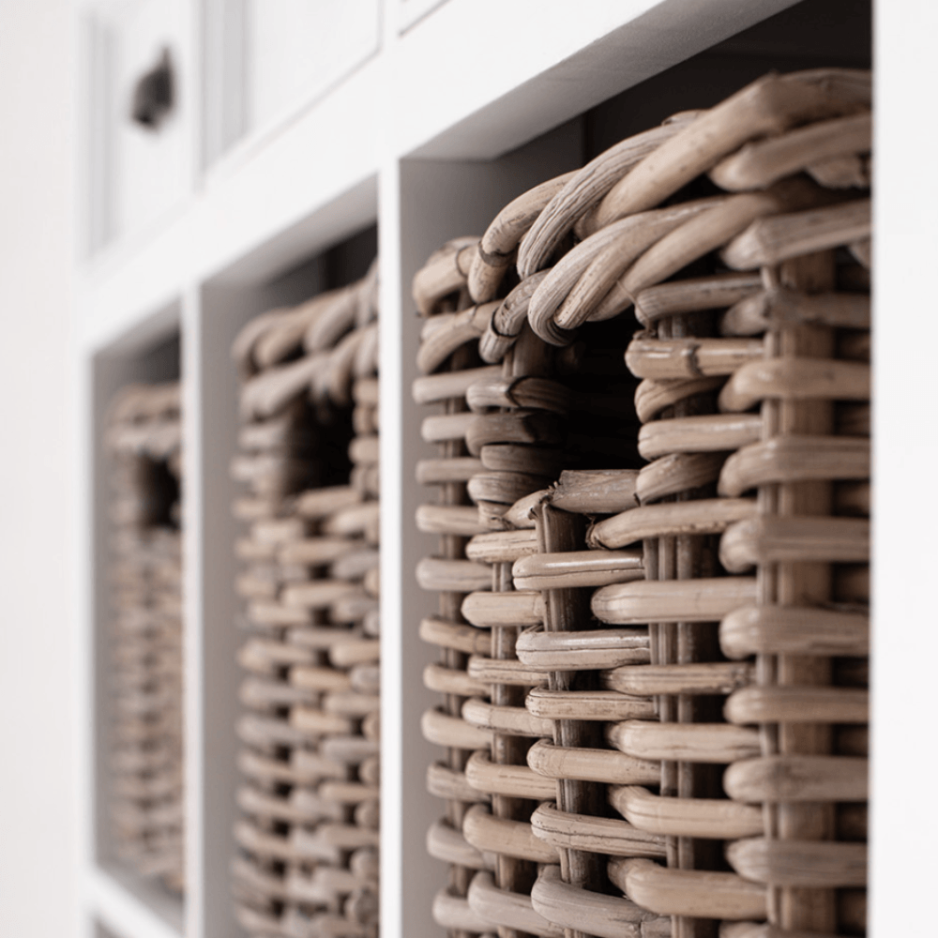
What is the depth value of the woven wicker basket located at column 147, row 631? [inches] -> 38 in.
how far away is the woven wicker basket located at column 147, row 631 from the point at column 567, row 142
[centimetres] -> 39 cm.
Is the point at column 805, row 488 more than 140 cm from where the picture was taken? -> No.
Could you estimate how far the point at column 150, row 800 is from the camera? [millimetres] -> 967 mm.
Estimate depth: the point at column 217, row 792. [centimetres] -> 85 cm.
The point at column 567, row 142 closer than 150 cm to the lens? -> Yes.
